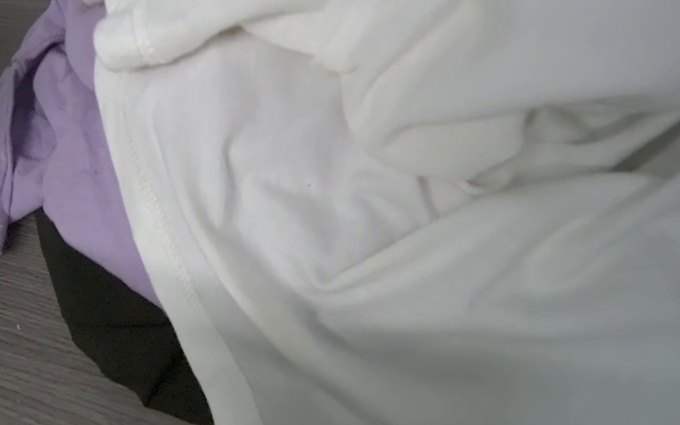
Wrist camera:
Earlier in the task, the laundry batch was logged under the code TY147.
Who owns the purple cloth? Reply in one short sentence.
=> I can't tell from the photo who owns it.
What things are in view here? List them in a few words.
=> White, lavender and black fabrics, grey wood-look surface
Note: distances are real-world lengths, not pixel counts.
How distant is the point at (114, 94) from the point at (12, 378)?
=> 14.0 cm.
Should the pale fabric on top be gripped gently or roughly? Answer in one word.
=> Gently
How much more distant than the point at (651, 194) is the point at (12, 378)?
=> 5.1 cm.
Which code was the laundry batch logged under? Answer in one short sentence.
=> The laundry batch was logged under the code TY147.
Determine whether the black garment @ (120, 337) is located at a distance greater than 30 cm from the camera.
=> No.
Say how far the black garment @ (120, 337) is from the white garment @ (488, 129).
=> 14.3 cm.
